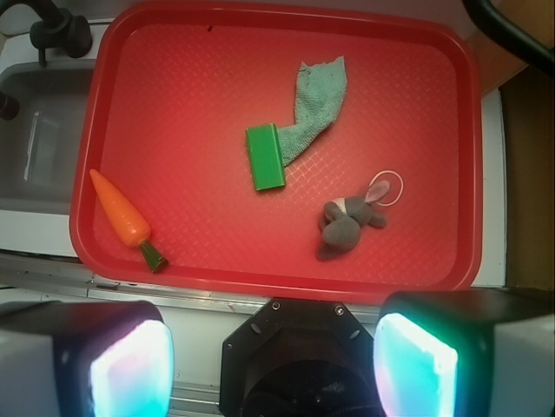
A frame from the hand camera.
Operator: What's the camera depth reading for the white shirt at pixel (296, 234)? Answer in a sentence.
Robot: No white shirt in view, so I can't say.
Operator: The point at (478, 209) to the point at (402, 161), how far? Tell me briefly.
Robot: About 0.090 m.
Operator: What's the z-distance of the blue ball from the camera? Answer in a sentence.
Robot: I don't see the blue ball anywhere in the frame.
